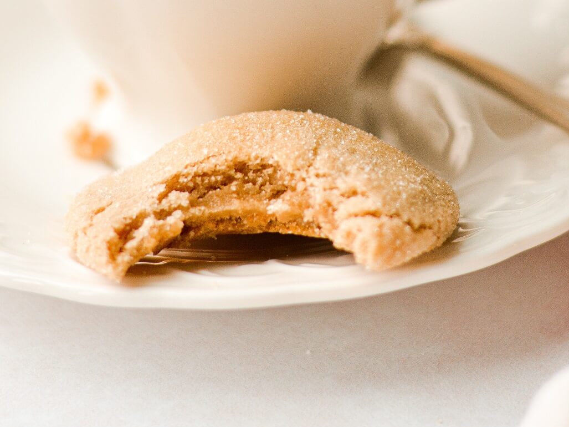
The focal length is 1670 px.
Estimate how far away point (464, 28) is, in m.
0.343
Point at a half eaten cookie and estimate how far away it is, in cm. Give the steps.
Pixel: (267, 192)
Edges: (73, 204), (446, 186)
Size in the image = sqrt((446 - 73)^2 + (204 - 186)^2) = 373 px
Physical size ≈ 5.8 cm
Distance from the camera = focal length * physical size / size in the image = 1670 * 5.8 / 373 = 26.0 cm
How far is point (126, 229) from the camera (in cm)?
25.5
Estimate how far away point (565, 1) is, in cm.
34.5
